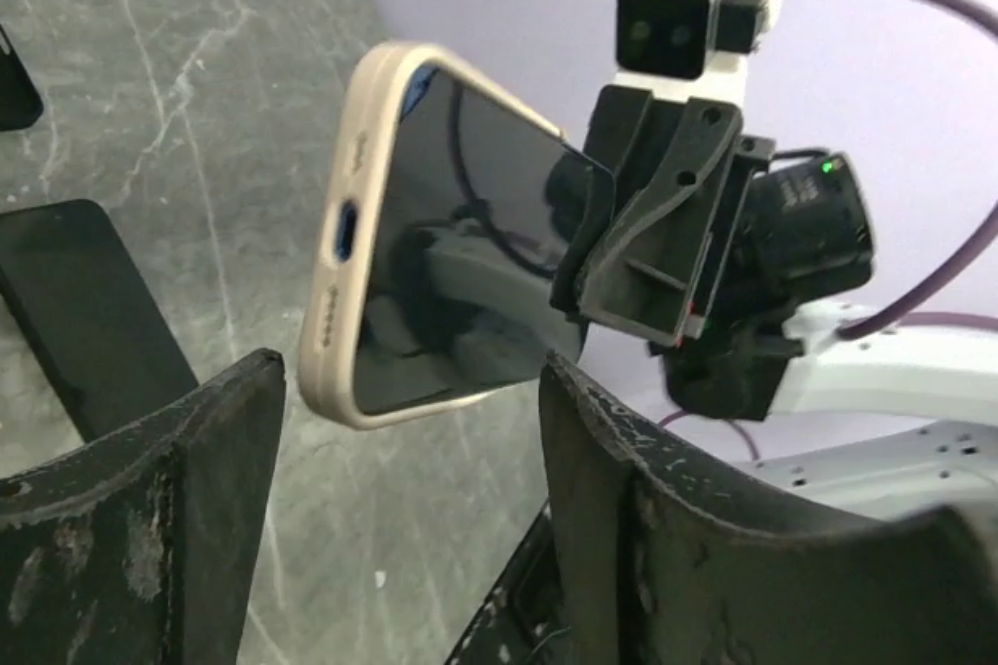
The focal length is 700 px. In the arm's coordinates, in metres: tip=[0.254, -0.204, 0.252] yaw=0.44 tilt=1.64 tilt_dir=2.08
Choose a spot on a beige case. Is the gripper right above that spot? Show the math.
Beige case: pixel (377, 89)
Going straight down, the gripper lands at: (411, 363)
Error right in the picture ≈ -0.043 m
Error up in the picture ≈ 0.018 m
Picture right, in the arm's axes = (cos(yaw), sin(yaw)) = (cos(0.44), sin(0.44)) = (0.905, 0.426)
Picture up, in the arm's axes = (-sin(yaw), cos(yaw)) = (-0.426, 0.905)
Move = error right × picture right + error up × picture up = -0.043 × (0.905, 0.426) + 0.018 × (-0.426, 0.905) = (-0.047, -0.002) m
Target = tip + move = (0.254, -0.204) + (-0.047, -0.002) = (0.207, -0.206) m
Length of the move = √((-0.047)² + (-0.002)²) = 0.047 m
Lined up (within 0.02 m)? 0.047 ≥ 0.02, so no
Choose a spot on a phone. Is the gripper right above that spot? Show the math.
Phone: pixel (54, 253)
Going straight down, the gripper lands at: (411, 363)
Error right in the picture ≈ -0.034 m
Error up in the picture ≈ 0.164 m
Picture right, in the arm's axes = (cos(yaw), sin(yaw)) = (cos(0.44), sin(0.44)) = (0.905, 0.426)
Picture up, in the arm's axes = (-sin(yaw), cos(yaw)) = (-0.426, 0.905)
Move = error right × picture right + error up × picture up = -0.034 × (0.905, 0.426) + 0.164 × (-0.426, 0.905) = (-0.101, 0.134) m
Target = tip + move = (0.254, -0.204) + (-0.101, 0.134) = (0.153, -0.070) m
Length of the move = √((-0.101)² + 0.134²) = 0.168 m
Lined up (within 0.02 m)? 0.168 ≥ 0.02, so no
